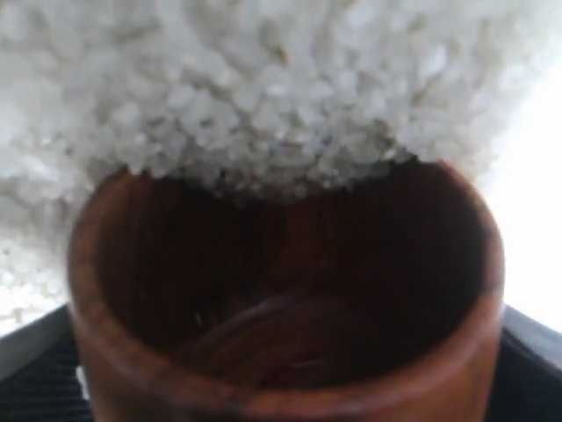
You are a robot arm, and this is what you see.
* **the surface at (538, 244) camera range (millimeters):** 229
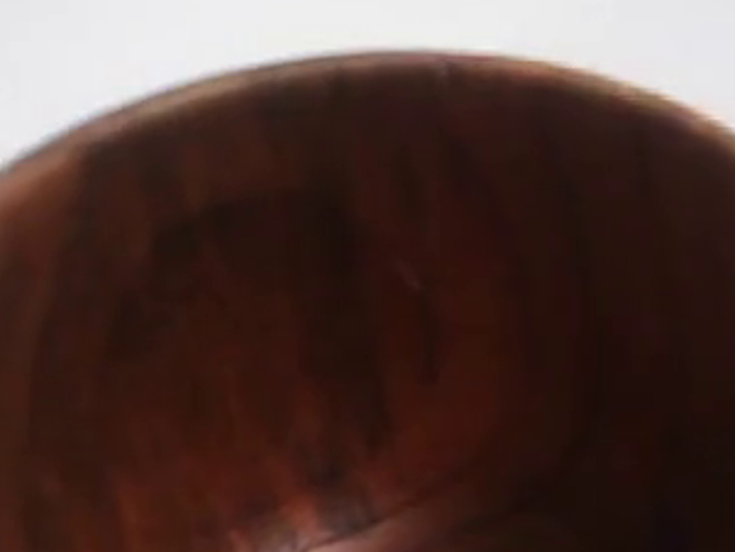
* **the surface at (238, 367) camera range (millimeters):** 116
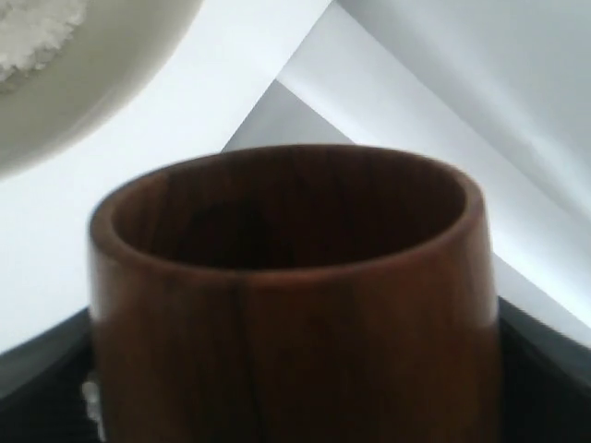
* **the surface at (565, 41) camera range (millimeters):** 369
